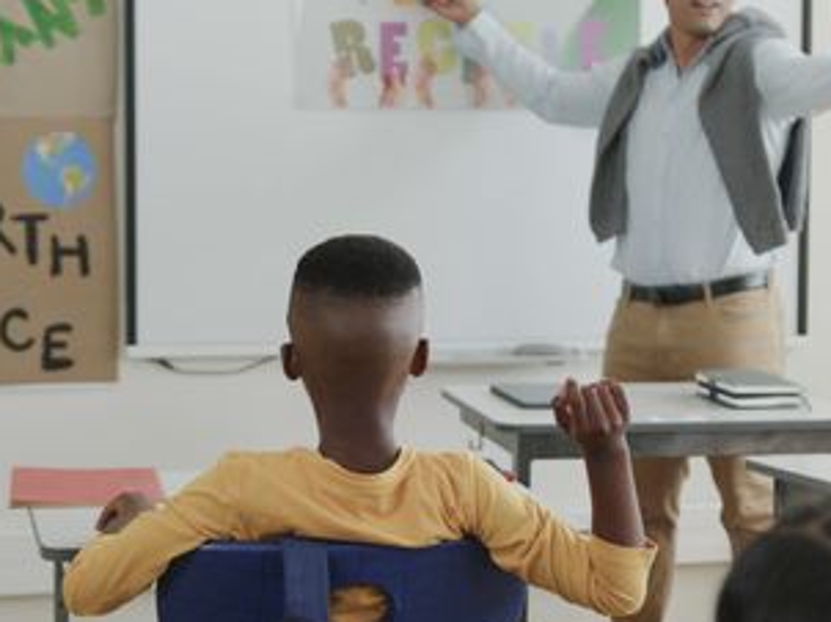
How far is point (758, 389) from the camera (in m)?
3.775
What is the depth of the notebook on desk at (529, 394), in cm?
387.3
